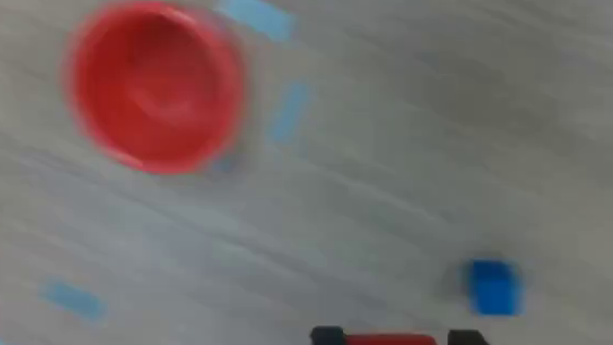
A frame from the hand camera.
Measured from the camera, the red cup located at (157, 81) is 42.7 cm away.
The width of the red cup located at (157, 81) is 9.7 cm.
